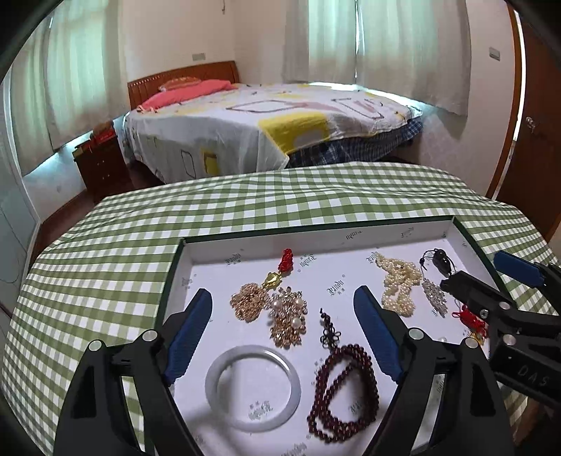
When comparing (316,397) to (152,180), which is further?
(152,180)

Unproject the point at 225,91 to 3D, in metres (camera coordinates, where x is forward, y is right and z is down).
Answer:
(1.647, -0.545, -1.347)

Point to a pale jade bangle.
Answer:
(253, 386)

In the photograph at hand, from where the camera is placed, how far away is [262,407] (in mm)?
117

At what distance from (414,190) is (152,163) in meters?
1.357

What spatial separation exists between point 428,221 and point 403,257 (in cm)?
5.9

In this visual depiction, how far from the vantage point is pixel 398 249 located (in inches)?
8.83

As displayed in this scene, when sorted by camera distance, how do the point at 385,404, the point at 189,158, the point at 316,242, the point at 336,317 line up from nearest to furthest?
the point at 385,404, the point at 336,317, the point at 316,242, the point at 189,158

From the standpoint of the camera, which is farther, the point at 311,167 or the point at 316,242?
the point at 311,167

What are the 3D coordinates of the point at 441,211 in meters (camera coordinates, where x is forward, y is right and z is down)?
(0.270, 0.249, -0.036)

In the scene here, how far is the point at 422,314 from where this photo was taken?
16.3cm

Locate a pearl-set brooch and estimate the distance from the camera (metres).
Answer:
(289, 317), 0.169 metres

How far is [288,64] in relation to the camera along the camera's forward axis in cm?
158.1

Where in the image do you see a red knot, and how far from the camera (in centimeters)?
(281, 270), 20.5 centimeters

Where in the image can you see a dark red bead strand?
[345,382]

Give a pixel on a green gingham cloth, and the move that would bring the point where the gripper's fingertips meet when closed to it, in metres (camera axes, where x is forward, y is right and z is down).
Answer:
[267, 196], offset (0.183, -0.024, -0.090)

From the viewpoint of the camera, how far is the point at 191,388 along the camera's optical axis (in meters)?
0.124

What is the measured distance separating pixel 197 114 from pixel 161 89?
1.721 metres

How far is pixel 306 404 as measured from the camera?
118 millimetres

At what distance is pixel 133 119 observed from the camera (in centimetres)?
121.5

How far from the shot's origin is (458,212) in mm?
274

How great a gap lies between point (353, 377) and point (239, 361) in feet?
0.292
